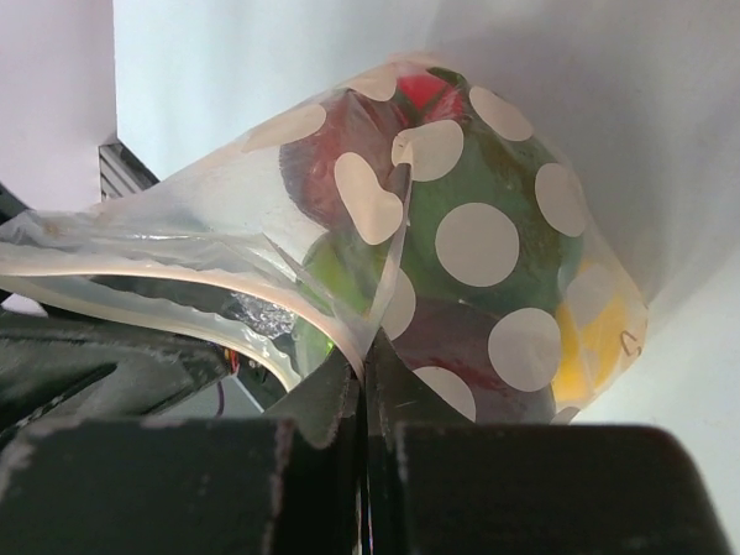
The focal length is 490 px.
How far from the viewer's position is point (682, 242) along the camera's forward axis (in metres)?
0.238

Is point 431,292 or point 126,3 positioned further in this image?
point 126,3

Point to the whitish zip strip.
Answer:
[153, 265]

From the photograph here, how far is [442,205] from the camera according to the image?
0.177 m

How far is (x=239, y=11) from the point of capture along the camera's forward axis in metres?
0.397

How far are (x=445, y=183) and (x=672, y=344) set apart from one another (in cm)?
16.7

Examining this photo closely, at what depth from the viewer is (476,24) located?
27.1 centimetres

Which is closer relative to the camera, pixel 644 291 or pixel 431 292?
pixel 431 292

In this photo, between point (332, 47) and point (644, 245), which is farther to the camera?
point (332, 47)

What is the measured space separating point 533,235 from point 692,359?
0.136 meters

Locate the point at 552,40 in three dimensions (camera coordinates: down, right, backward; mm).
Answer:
(-123, 95, -248)

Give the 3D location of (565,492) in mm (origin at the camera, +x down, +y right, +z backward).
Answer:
(14, 13, -31)

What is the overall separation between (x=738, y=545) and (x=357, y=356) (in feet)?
0.941

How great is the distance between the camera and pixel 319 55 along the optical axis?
0.354 m

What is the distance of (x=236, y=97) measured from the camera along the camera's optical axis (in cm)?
43.3

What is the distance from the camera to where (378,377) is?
0.098 metres

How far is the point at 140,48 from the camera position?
52.2 centimetres
